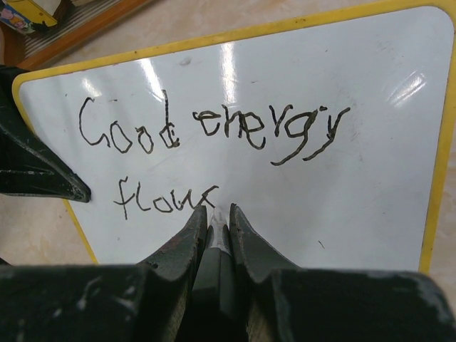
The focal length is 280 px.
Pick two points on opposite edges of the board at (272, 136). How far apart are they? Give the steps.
Real size ≈ 29.4 cm
Edge pixels: (38, 136), (451, 136)
Size in pixels = 451 - 38 = 413 px
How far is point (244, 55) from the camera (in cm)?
16.1
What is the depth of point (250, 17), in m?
0.365
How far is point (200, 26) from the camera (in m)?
0.390
